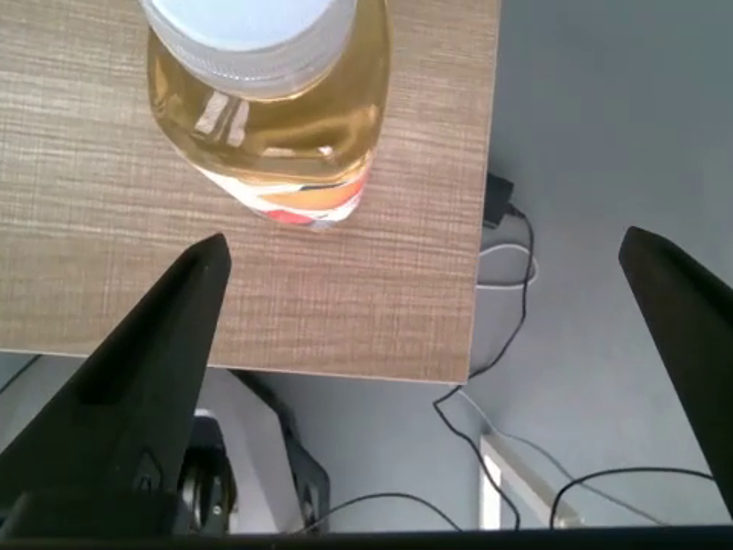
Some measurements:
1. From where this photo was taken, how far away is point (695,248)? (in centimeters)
106.0 centimeters
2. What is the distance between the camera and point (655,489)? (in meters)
1.085 meters
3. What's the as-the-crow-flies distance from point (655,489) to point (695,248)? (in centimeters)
54.4 centimeters
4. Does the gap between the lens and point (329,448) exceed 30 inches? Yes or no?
yes
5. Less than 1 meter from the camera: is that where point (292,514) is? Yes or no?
yes
